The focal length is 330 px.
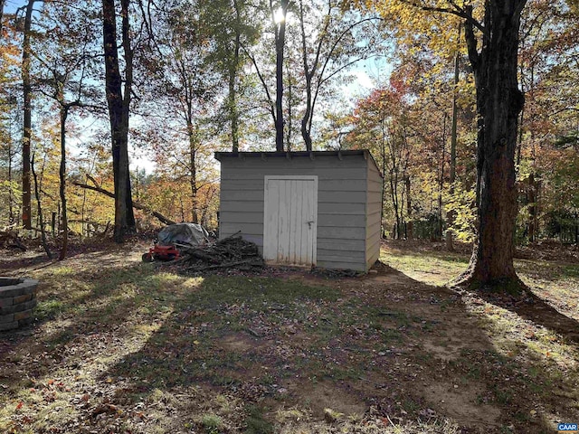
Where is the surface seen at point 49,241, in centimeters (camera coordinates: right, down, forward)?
(-732, 76, 1013)

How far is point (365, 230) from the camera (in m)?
6.89

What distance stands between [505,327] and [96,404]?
14.3 ft

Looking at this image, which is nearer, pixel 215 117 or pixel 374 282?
pixel 374 282

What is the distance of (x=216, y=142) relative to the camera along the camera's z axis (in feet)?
52.3

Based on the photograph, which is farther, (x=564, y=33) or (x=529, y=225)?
(x=529, y=225)

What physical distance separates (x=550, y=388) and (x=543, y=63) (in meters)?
11.5

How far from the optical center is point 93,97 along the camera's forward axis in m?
7.96

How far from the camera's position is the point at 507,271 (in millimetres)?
5336

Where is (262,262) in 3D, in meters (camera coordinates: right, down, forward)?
(-0.59, 1.01, 7.35)

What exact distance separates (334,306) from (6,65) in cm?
1417

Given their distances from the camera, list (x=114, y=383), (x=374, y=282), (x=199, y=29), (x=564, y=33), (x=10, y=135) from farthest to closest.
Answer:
(x=10, y=135) → (x=199, y=29) → (x=564, y=33) → (x=374, y=282) → (x=114, y=383)

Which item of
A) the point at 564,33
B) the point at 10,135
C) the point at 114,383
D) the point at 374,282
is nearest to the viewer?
the point at 114,383

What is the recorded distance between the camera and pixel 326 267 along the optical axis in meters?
7.16

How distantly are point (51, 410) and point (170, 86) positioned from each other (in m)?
10.0

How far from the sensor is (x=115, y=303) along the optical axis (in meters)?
4.65

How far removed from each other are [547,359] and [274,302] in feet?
10.8

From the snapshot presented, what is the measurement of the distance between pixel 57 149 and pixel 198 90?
23.4 feet

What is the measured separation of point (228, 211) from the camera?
7746mm

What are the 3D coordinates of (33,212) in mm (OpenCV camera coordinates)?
(-11322, -220, 14688)

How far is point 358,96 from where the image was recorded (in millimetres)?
15461

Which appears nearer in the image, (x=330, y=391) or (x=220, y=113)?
(x=330, y=391)

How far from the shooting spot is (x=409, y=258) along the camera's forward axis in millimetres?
10180
